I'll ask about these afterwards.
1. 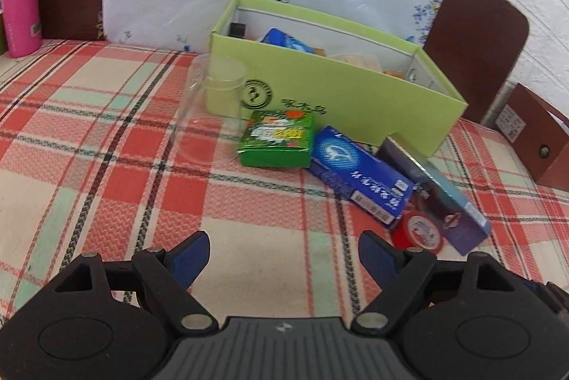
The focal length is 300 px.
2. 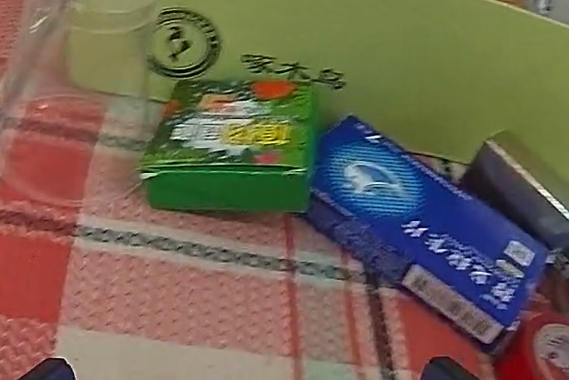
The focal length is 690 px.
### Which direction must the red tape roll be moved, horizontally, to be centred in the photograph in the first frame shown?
left

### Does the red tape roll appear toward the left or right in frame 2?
right

